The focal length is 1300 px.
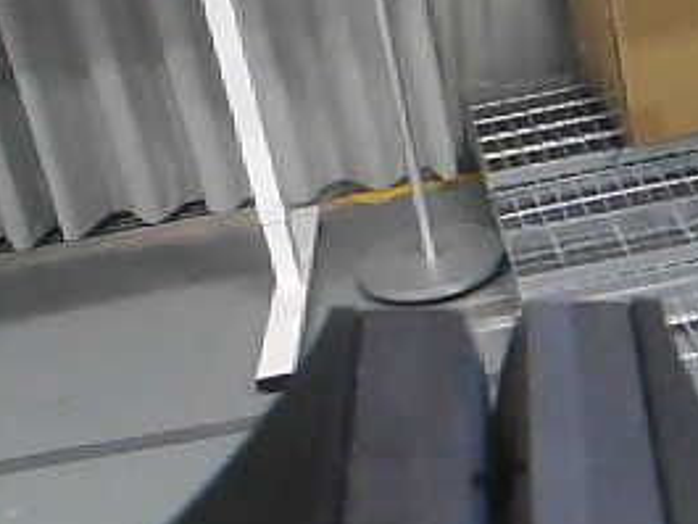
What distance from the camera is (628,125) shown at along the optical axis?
214.1cm

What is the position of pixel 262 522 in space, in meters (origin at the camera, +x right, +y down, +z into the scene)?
(-0.006, 0.017, 0.092)

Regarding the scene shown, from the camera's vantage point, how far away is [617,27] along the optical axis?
80.64 inches

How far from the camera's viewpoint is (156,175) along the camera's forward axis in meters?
2.76

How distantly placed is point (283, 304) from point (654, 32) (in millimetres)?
792

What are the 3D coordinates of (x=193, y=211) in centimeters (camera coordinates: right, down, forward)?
(-32.4, -10.8, 280.6)

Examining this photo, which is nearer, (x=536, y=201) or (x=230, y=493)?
(x=230, y=493)

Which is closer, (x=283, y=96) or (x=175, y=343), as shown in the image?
(x=175, y=343)

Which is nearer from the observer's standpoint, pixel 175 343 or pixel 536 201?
pixel 536 201

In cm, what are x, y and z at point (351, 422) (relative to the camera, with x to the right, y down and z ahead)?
(0.0, 1.2, 10.0)

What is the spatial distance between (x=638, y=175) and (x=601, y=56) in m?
0.24

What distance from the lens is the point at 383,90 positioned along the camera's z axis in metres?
2.66

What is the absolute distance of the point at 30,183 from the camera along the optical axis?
2.77 metres

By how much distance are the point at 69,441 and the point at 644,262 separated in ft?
3.03

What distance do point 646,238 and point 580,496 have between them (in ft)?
6.54

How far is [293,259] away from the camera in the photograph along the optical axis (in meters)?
2.35

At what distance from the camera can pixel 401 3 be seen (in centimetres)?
255.4

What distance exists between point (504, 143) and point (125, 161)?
82.2 cm

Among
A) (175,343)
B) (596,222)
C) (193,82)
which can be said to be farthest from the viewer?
(193,82)

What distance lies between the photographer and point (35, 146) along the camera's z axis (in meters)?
2.70

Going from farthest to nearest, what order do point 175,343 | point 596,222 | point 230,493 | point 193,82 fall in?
point 193,82 → point 175,343 → point 596,222 → point 230,493

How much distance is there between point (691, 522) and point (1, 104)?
8.946 ft

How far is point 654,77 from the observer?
6.838 feet
